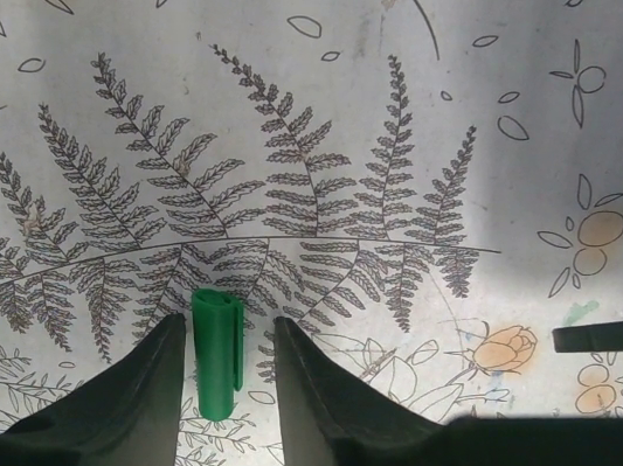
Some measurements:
Q1. Give the horizontal offset in the image from the fingertips to the green marker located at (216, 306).
A1. 4 millimetres to the left

Q2. camera to the green marker distance pls
A2. 136 millimetres

